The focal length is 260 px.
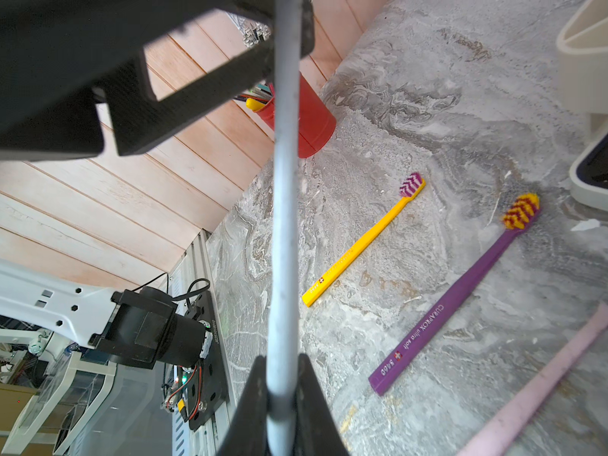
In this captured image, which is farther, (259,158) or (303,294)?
(259,158)

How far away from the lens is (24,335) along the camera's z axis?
0.851 m

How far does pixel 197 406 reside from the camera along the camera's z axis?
1.066ft

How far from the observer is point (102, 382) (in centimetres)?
55.0

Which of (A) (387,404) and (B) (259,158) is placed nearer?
(A) (387,404)

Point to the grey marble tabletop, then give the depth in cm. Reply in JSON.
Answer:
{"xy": [446, 118], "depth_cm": 29.8}

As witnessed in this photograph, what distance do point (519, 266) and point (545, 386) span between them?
0.071 meters

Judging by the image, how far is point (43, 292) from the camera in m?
0.243

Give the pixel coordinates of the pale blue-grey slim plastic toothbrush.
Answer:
(283, 236)

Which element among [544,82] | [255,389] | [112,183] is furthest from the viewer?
[112,183]

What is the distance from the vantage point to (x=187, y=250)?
0.650 m

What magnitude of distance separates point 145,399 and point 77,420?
0.282 meters

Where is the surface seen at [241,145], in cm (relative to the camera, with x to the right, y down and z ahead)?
(-15.3, -18.5, 59.7)

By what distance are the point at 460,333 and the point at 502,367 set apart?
0.092 ft

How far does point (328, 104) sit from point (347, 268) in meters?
0.338

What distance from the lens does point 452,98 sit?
11.98 inches

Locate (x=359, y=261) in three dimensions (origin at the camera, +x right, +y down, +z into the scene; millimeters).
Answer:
(59, 34, 285)

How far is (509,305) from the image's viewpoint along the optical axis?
0.188m

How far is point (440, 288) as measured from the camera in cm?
22.1
